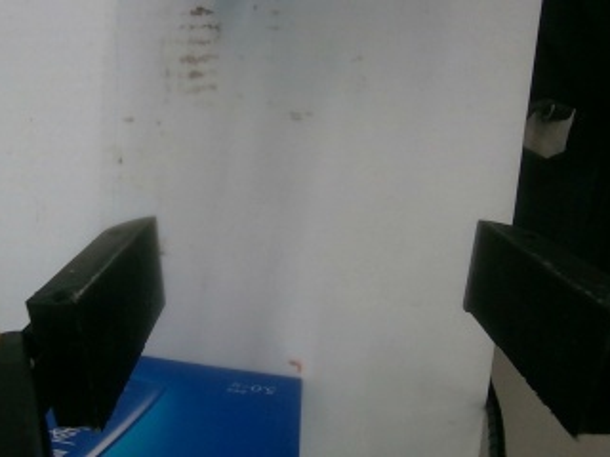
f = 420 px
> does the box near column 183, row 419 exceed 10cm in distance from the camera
Yes
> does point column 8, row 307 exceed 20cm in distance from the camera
Yes
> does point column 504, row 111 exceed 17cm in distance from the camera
Yes
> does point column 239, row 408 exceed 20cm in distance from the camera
Yes
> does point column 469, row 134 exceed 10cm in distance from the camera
Yes
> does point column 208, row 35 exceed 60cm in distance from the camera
No
